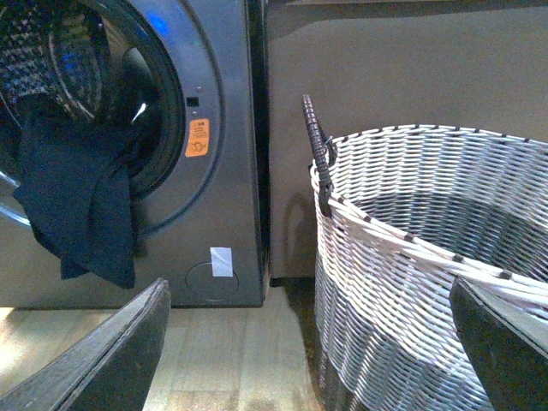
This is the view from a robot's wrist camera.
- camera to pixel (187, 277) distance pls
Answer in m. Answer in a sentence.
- As far as I can tell, pixel (187, 277) is 0.576 m from the camera.
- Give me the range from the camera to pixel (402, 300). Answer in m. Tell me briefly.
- Pixel (402, 300) is at a depth of 0.292 m.
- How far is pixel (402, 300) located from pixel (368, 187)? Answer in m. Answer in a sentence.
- Measured in 3D, the distance from pixel (402, 300) to pixel (368, 187) is 0.254 m.
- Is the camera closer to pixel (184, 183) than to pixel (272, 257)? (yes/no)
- Yes.
